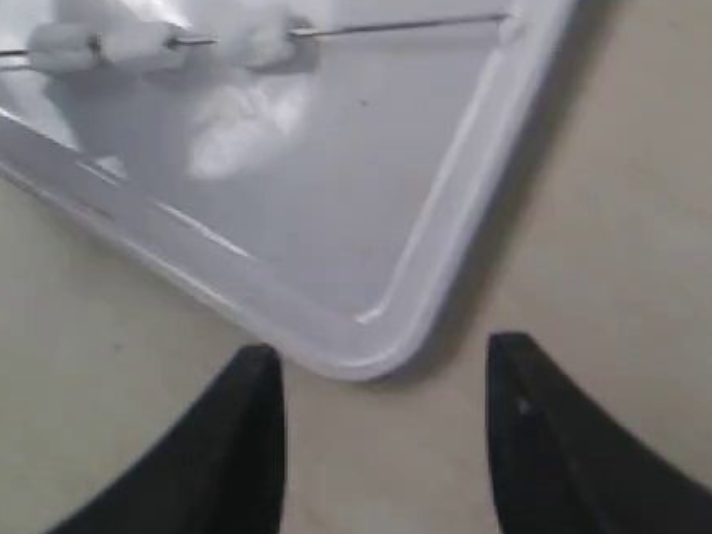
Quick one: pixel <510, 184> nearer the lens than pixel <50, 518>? Yes
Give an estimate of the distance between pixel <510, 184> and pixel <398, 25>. About 63 millimetres
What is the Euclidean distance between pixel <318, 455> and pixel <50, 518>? About 114 millimetres
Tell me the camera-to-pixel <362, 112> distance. About 260 millimetres
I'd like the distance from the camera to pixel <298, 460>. About 272 millimetres
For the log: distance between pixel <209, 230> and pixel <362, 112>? About 69 millimetres
